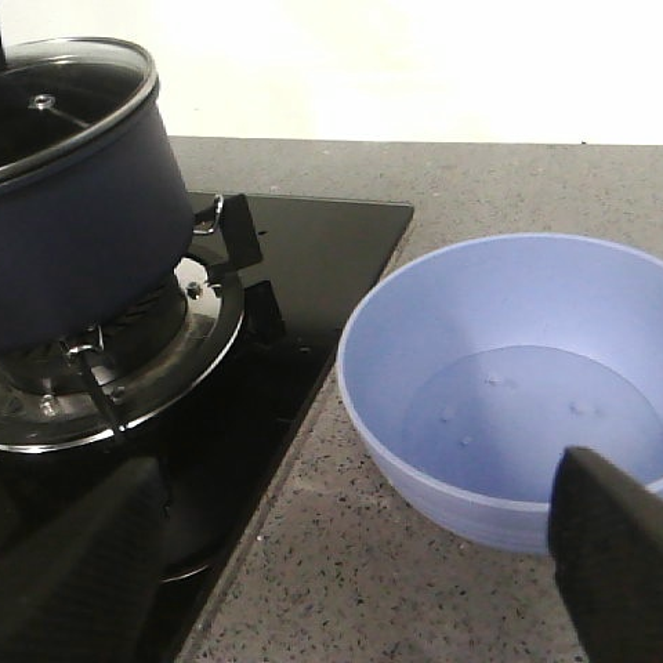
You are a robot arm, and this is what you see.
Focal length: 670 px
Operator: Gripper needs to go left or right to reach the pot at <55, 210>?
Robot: Left.
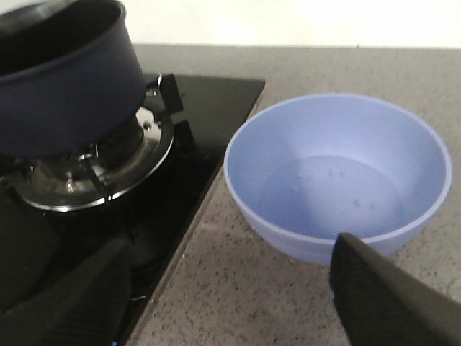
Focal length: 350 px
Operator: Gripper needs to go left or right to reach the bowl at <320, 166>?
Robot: Right.
